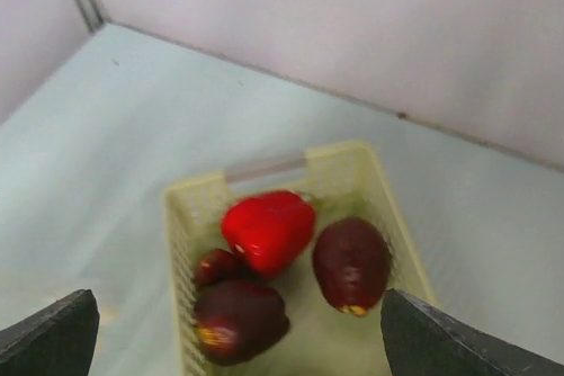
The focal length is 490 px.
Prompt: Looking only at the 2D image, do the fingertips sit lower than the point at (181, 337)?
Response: No.

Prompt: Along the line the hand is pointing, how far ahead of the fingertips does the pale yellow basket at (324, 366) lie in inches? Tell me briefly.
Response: 4.5 in.

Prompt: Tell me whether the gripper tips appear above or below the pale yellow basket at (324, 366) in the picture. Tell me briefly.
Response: The gripper tips appear above the pale yellow basket at (324, 366) in the picture.

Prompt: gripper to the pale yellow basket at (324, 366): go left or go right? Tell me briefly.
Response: That's right.

